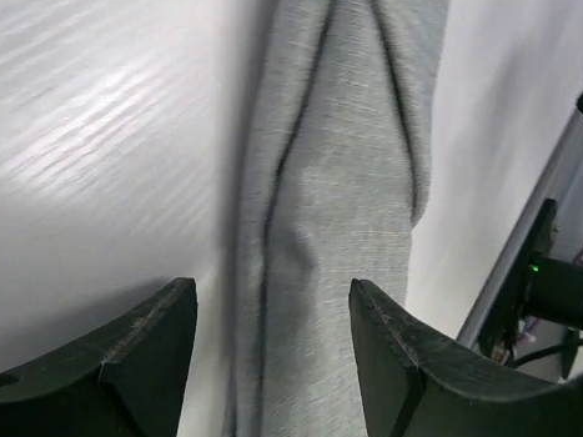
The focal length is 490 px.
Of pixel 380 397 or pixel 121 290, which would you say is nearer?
pixel 380 397

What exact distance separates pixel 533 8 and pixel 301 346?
0.334 m

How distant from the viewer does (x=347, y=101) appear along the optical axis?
0.518 ft

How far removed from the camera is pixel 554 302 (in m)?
0.456

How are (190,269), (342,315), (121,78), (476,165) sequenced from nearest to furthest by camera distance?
(121,78) < (190,269) < (342,315) < (476,165)

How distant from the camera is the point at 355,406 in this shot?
18.9 cm

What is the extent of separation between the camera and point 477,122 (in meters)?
0.322

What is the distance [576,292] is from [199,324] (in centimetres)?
40.9

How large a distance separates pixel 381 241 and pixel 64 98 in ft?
0.405

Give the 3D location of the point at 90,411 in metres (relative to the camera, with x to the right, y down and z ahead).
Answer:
(-0.030, 0.029, 0.071)

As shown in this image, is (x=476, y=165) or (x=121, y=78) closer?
(x=121, y=78)

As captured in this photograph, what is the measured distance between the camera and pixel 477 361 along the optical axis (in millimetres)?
82

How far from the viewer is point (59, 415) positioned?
62 millimetres

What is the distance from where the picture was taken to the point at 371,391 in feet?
0.369

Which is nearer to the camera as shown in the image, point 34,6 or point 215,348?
point 34,6

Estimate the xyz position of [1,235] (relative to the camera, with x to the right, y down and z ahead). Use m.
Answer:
(-0.064, 0.004, 0.108)

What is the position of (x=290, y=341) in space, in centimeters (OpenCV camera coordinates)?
(0.0, 4.2, 16.4)

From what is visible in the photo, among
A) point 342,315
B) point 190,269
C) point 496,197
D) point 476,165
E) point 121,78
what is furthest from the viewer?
point 496,197

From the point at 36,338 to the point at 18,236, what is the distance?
2.7 centimetres

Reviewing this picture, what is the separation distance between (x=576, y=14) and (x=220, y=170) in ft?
1.515

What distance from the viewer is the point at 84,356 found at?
0.279 ft

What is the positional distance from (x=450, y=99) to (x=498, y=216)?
15.9 cm

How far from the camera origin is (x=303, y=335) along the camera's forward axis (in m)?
0.164
